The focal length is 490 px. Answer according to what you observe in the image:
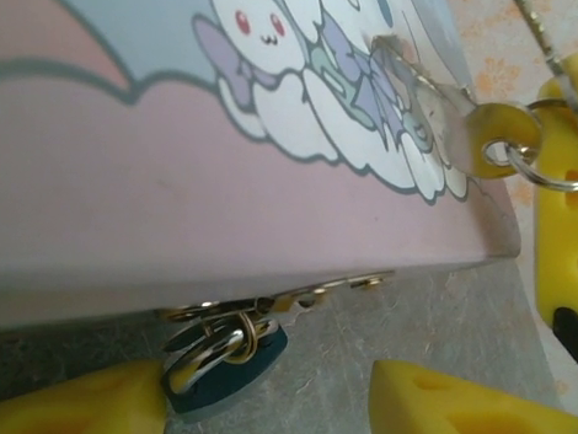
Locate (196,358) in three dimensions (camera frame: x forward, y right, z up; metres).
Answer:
(0.081, -0.016, -0.024)

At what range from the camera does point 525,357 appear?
1.380ft

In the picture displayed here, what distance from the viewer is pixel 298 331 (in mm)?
164

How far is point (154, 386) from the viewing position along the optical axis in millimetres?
85

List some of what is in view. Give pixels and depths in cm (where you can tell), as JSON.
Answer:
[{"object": "ring", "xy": [568, 169]}, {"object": "brass hasp", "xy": [292, 299]}, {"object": "tin", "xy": [121, 154]}, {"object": "key", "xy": [524, 11]}, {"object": "padlock", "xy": [226, 366], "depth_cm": 8.7}]

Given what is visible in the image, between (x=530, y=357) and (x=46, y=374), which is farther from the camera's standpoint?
(x=530, y=357)

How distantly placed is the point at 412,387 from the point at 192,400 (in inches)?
1.48

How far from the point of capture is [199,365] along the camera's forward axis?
81 millimetres

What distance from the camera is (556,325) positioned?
8.7cm

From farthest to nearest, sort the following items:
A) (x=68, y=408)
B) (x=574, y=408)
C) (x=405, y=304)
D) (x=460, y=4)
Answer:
(x=460, y=4) → (x=574, y=408) → (x=405, y=304) → (x=68, y=408)

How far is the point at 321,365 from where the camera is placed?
0.559 ft

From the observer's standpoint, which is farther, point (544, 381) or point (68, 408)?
point (544, 381)

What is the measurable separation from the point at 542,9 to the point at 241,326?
626 mm

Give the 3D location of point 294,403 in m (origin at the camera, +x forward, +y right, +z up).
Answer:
(0.152, 0.002, -0.058)

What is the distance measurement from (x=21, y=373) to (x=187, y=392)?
0.108 ft

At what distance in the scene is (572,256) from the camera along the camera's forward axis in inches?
3.16

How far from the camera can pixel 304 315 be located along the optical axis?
171mm

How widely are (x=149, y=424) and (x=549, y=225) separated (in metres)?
0.07
